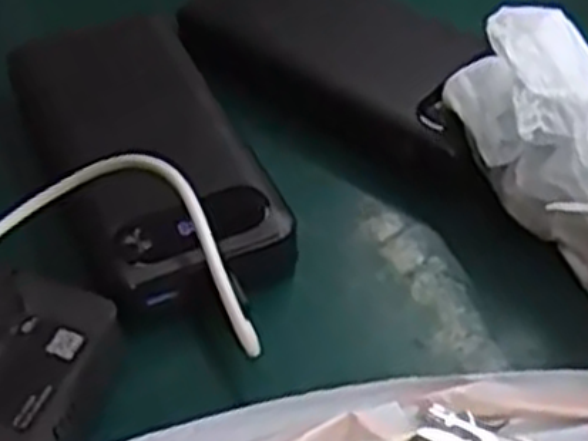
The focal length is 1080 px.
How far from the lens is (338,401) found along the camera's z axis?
35.3 centimetres

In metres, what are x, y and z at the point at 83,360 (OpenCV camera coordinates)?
(-0.066, 0.044, 0.339)

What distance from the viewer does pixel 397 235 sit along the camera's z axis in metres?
0.410

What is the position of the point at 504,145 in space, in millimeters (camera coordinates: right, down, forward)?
(75, -27, 385)

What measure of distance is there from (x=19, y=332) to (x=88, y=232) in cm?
5.0

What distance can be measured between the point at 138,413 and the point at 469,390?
0.354ft

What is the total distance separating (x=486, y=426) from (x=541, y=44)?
0.431 feet

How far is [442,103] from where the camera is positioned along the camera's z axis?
42.0 cm

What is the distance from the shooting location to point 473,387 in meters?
0.356

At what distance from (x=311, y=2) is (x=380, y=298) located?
0.604ft

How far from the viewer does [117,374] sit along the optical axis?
14.01 inches

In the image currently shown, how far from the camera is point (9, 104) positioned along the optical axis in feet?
3.408

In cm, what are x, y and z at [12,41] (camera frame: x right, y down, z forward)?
(-25.8, -16.3, 96.6)

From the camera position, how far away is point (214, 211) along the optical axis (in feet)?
1.277

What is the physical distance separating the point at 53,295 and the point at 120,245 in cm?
3.8

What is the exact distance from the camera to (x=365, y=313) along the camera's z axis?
0.389 metres

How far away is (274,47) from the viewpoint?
49.2cm
